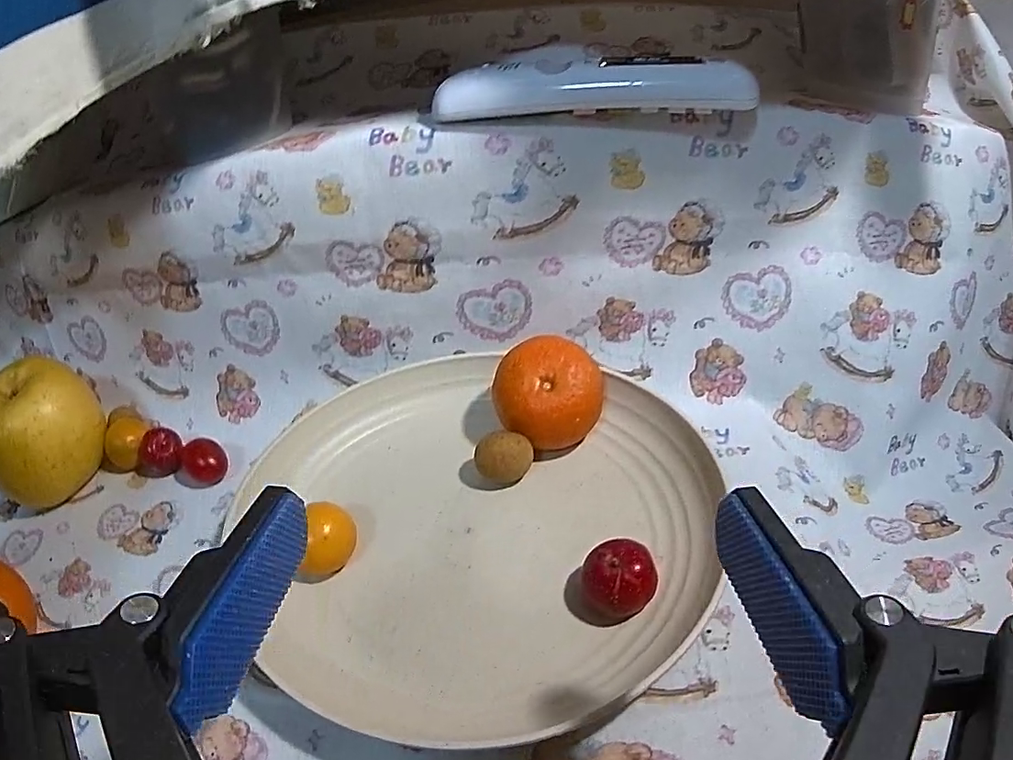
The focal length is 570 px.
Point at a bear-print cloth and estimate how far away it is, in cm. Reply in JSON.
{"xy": [835, 286], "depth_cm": 24.7}
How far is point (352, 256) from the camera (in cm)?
25.8
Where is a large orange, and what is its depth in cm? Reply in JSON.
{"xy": [550, 382], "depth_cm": 23.8}
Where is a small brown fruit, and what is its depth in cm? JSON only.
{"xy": [504, 456], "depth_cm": 22.7}
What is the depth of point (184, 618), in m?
0.064
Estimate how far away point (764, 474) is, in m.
0.227
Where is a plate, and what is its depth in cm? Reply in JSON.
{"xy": [448, 634], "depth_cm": 17.5}
